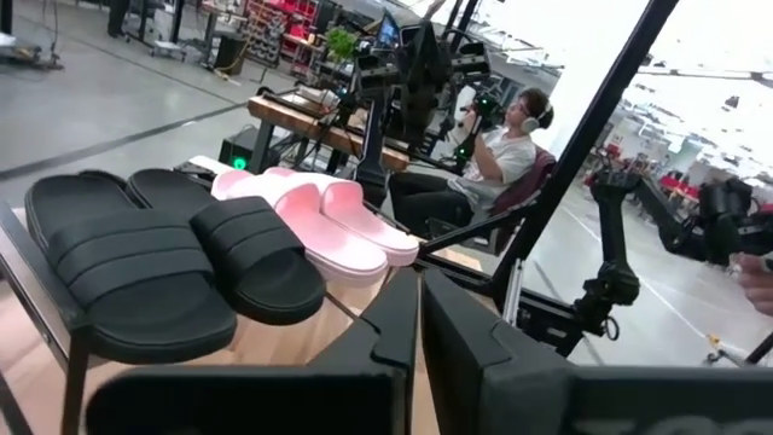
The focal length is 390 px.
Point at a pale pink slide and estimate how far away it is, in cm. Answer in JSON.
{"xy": [344, 209], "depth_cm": 56.0}
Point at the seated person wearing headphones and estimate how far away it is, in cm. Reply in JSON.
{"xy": [441, 198], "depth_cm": 237.5}
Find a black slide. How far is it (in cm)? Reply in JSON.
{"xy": [269, 279], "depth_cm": 36.0}
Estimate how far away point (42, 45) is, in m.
3.787
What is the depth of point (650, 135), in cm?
408.0
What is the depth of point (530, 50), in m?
3.758
